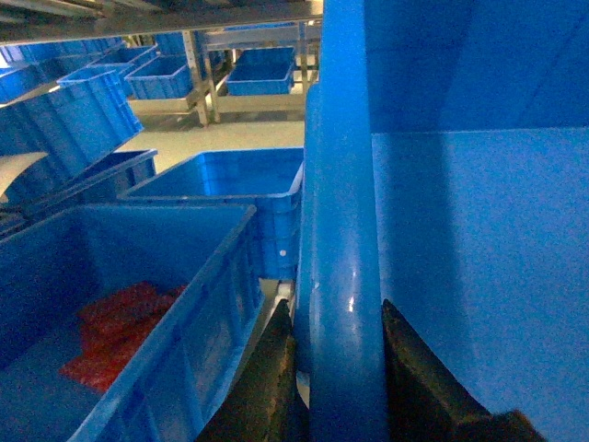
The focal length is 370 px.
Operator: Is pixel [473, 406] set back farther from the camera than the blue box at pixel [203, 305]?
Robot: No.
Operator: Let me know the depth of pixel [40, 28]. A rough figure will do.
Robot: I'd estimate 83 cm.
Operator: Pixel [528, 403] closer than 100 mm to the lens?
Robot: No.
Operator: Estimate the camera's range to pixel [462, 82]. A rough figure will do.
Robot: Estimated at 23 cm.
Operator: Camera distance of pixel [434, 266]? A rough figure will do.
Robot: I'd estimate 24 cm.
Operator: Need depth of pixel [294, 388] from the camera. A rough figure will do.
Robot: 7 cm or so.
